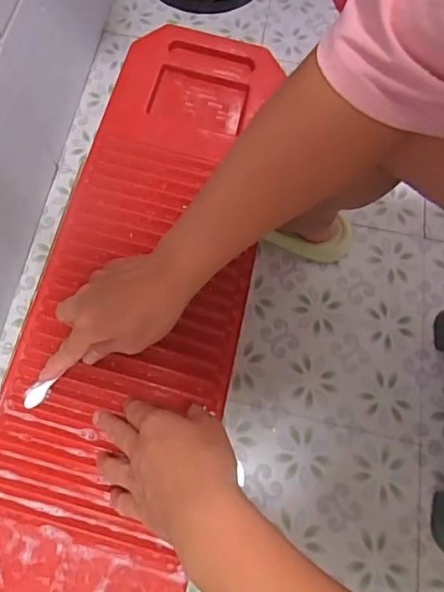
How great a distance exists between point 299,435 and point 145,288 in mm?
448

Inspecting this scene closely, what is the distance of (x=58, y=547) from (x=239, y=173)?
0.336 m

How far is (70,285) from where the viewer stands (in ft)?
1.553

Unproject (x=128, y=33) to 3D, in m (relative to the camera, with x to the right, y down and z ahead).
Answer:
(-0.186, -0.515, 0.902)

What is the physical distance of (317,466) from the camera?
2.438ft

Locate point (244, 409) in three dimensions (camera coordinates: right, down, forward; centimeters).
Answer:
(2.2, 14.7, 74.7)

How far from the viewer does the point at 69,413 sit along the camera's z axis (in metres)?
0.454

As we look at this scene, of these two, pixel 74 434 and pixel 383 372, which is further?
pixel 383 372

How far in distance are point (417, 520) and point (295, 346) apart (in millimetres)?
259

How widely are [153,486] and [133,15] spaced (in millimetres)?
888

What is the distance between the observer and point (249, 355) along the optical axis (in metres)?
0.766

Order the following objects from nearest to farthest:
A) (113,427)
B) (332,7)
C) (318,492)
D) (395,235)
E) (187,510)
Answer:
1. (187,510)
2. (113,427)
3. (318,492)
4. (395,235)
5. (332,7)

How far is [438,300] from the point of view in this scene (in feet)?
2.696

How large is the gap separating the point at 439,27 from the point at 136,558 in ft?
1.430

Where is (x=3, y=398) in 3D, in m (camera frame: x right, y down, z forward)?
(-0.196, 0.086, 0.445)

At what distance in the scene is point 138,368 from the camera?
47.0 cm

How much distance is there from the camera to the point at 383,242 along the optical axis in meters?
0.839

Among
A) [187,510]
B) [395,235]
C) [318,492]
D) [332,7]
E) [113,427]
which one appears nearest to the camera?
[187,510]

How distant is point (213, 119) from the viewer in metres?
0.567

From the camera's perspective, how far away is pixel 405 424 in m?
0.773
